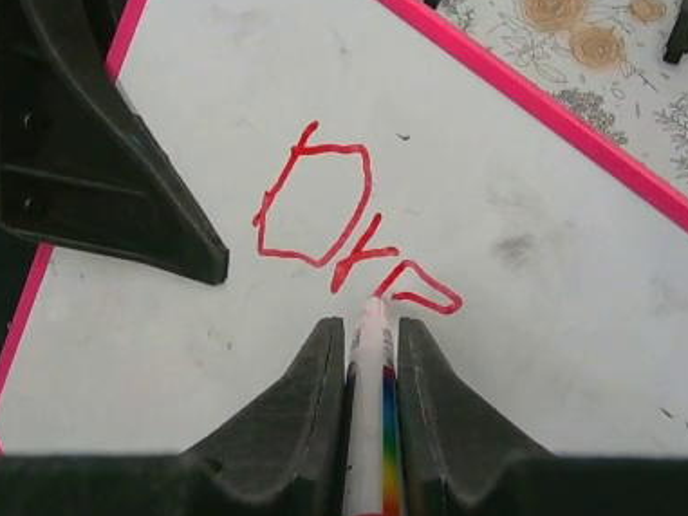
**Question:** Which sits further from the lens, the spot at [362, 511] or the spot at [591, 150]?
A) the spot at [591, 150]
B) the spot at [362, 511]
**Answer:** A)

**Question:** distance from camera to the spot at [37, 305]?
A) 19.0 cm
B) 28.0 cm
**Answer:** B)

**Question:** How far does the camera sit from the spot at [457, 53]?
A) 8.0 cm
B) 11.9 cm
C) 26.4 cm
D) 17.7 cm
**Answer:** D)

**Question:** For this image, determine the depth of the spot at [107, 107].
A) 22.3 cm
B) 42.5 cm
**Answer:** A)

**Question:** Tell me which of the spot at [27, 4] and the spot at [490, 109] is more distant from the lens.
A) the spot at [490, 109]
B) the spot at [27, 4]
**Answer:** B)

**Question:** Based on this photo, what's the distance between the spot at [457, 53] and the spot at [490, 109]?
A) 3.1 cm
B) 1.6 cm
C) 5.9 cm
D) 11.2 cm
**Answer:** B)

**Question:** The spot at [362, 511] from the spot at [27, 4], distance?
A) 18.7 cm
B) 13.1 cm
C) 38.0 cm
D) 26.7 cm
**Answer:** A)

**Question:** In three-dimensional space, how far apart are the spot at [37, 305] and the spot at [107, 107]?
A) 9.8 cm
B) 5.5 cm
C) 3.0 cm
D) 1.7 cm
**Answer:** A)

